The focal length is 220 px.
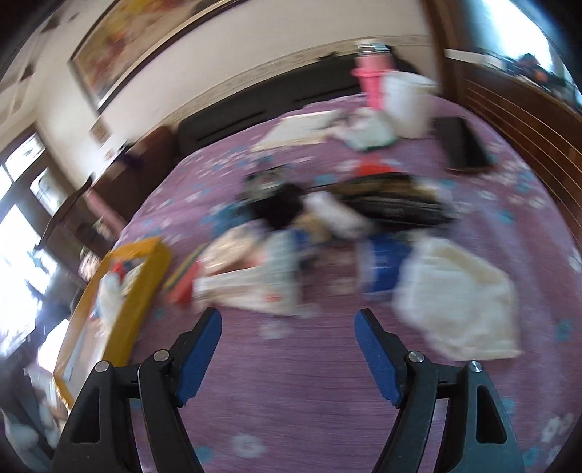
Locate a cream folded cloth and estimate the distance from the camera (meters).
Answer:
(458, 302), 0.115 meters

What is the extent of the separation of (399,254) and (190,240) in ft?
1.003

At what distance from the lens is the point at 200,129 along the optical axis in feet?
4.745

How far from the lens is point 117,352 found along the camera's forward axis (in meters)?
0.201

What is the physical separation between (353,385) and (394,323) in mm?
58

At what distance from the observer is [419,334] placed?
0.141 meters

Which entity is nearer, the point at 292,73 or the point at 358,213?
the point at 358,213

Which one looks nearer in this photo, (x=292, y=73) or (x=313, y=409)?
(x=313, y=409)

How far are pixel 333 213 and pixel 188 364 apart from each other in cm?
16.8

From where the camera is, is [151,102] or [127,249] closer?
[127,249]

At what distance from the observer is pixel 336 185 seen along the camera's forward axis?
0.663ft

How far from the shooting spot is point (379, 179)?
18.6 centimetres

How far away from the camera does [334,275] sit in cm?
20.7

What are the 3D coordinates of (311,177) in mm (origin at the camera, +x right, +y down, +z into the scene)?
(36, -111, 325)

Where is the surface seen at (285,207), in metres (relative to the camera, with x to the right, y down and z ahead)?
(-0.002, -0.051, 0.263)

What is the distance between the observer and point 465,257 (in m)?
0.129

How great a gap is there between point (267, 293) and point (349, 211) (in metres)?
0.101

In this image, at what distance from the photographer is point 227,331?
0.208m
